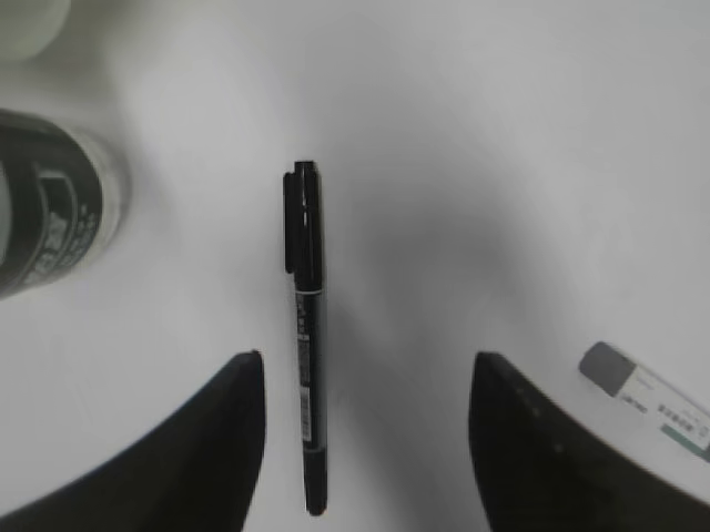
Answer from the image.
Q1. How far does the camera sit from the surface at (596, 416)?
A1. 0.225 m

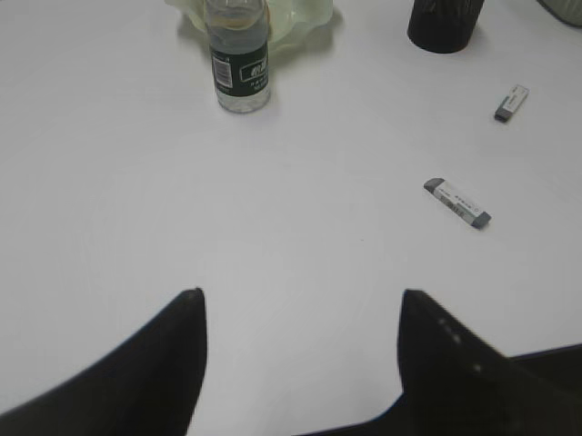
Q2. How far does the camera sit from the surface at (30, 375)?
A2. 0.326 m

